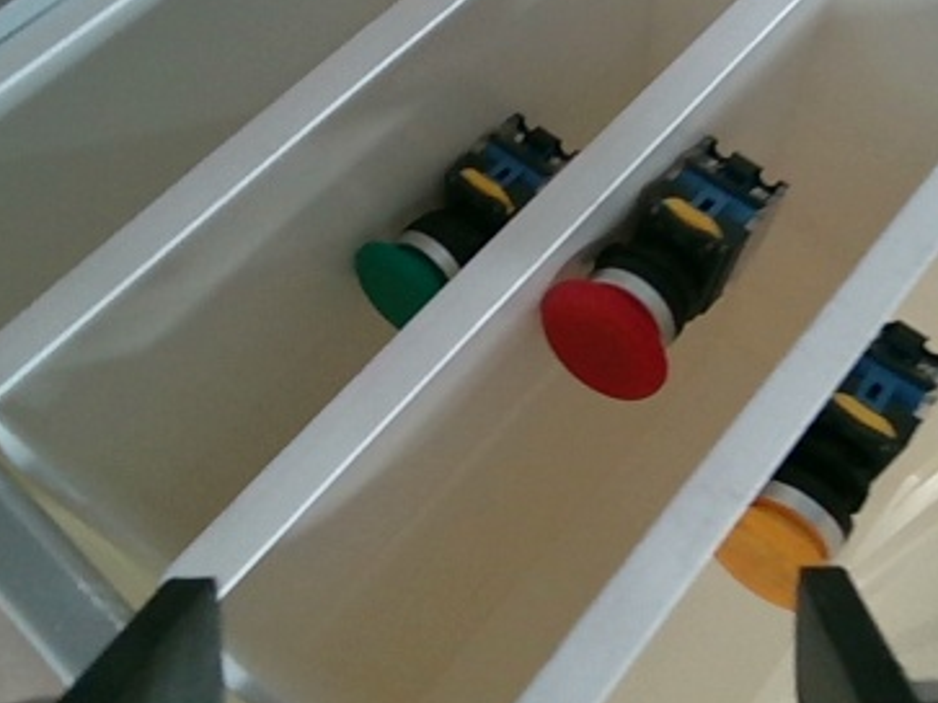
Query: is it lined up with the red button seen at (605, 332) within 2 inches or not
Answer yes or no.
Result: yes
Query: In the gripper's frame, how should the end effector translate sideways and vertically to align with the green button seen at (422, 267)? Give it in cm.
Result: It's 2.8 centimeters to the left and 4.2 centimeters up.
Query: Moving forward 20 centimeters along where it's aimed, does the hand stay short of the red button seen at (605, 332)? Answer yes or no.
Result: no
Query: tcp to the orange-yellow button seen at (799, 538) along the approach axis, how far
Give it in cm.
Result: Around 5.7 centimeters to go.
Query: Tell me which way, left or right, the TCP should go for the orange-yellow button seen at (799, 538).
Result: Right, as far as I can tell.
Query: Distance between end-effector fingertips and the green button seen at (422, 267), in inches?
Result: My estimate: 4.1 inches.
